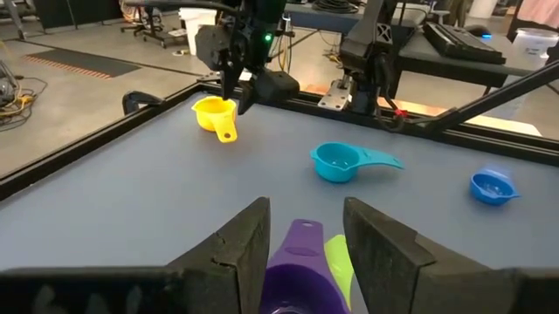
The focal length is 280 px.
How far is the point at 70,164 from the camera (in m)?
0.41

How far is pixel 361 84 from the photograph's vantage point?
536mm

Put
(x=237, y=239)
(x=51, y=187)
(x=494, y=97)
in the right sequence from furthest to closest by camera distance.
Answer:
(x=494, y=97), (x=51, y=187), (x=237, y=239)

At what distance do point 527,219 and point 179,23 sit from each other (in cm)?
543.0

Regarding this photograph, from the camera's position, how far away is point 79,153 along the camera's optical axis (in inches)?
16.66

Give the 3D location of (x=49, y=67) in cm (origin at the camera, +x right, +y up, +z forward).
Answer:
(-273.5, 108.6, 329.2)

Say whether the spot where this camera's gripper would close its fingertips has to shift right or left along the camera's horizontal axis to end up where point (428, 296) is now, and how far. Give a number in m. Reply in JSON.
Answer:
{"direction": "right", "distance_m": 0.018}

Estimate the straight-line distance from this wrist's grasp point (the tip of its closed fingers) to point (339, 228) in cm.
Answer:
24.1

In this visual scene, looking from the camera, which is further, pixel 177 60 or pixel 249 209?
pixel 177 60

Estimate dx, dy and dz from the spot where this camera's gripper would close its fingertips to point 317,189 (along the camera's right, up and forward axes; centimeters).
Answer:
(3.9, -2.2, 28.3)

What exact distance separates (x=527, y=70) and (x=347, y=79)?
0.53 meters

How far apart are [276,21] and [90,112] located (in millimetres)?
2630

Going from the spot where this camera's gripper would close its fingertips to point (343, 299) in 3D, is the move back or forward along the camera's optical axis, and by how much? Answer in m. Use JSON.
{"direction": "forward", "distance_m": 0.085}

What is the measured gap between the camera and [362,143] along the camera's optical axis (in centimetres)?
50.4

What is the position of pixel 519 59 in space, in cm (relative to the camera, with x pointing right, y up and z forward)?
(71.2, 30.1, 84.0)

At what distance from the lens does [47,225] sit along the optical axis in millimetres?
317

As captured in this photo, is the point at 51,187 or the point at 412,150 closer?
the point at 51,187

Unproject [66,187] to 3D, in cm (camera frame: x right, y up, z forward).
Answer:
(-28.4, -3.6, 37.0)

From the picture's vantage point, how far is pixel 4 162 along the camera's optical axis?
5.889ft

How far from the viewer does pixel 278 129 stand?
52.8 cm

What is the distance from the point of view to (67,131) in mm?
2151

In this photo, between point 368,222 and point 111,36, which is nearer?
point 368,222

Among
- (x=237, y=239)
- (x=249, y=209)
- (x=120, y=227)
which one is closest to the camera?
(x=237, y=239)

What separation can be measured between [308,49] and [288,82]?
168.74 inches

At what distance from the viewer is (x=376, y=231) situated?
0.08 meters

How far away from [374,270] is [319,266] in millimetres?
142

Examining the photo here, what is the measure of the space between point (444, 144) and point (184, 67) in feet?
11.72
